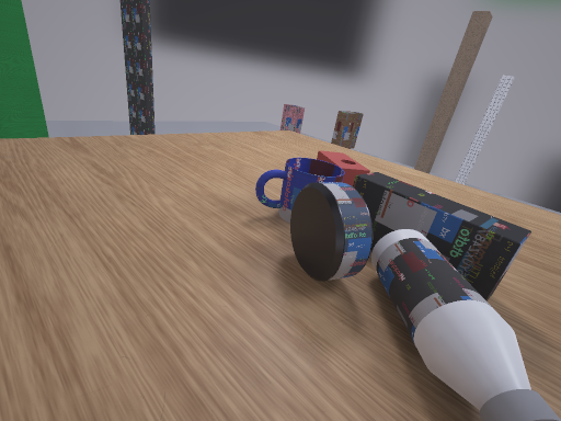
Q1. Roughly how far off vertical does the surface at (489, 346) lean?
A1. Approx. 58°

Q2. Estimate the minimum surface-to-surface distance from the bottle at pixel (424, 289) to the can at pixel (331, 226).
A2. Approx. 1.8 centimetres

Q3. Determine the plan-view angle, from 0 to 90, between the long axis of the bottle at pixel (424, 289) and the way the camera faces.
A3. Approx. 6°

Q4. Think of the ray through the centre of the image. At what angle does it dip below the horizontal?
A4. Approx. 25°

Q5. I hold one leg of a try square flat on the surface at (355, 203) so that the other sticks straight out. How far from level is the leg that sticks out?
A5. Approx. 60°

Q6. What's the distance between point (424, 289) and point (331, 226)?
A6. Approx. 7.5 centimetres

